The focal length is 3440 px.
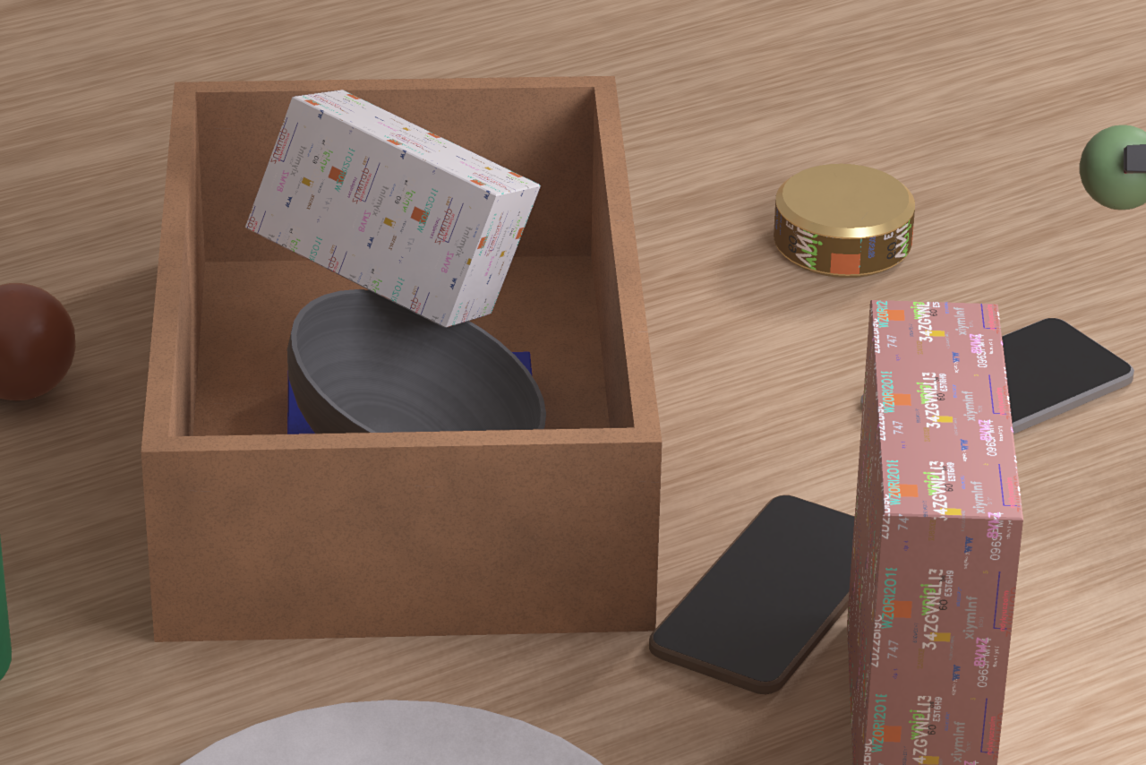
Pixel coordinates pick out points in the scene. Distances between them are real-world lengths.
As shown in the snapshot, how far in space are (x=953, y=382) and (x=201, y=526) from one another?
39.1 centimetres

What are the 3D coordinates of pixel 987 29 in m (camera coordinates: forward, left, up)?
(2.350, -0.283, 0.241)

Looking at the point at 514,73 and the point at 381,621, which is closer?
the point at 381,621

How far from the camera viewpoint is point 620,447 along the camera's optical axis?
5.660 ft

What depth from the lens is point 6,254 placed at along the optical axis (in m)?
2.091

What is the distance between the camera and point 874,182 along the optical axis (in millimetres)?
2108

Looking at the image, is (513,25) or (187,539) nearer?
(187,539)

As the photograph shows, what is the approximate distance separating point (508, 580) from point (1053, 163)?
0.600m

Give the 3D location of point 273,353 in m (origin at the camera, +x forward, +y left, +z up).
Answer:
(1.999, 0.174, 0.017)

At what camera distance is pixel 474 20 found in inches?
92.57

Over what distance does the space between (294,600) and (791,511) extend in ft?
0.931

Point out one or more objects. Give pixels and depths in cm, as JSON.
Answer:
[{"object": "box", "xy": [392, 207], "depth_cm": 186.7}]

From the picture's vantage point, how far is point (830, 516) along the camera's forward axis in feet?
6.115

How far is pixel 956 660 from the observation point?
1581mm

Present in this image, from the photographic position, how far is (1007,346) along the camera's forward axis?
6.582ft

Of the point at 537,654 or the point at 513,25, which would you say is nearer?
the point at 537,654

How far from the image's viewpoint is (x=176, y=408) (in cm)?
179.2

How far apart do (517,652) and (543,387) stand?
0.791 ft
